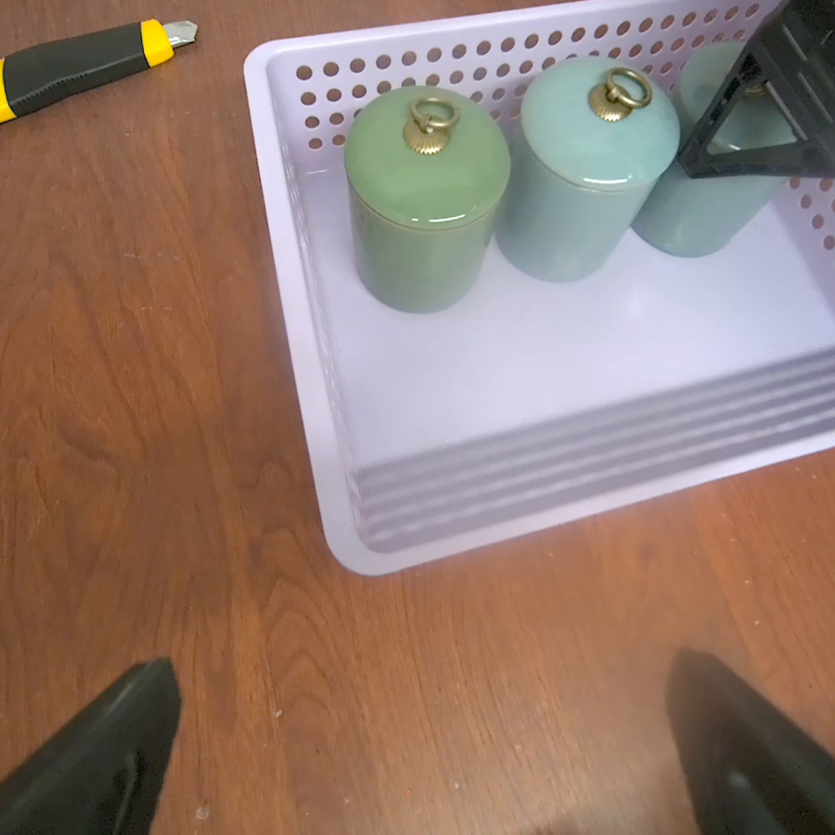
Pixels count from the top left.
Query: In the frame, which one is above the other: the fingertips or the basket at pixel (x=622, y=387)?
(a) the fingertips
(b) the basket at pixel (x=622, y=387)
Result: (b) the basket at pixel (x=622, y=387)
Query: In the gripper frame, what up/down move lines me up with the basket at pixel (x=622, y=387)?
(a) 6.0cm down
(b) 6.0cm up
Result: (a) 6.0cm down
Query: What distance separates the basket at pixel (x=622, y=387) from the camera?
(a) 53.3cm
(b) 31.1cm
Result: (b) 31.1cm
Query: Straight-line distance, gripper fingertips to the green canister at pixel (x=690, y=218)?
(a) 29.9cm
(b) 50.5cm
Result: (a) 29.9cm
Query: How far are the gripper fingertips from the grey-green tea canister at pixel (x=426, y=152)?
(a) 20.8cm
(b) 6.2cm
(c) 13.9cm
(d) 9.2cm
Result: (a) 20.8cm
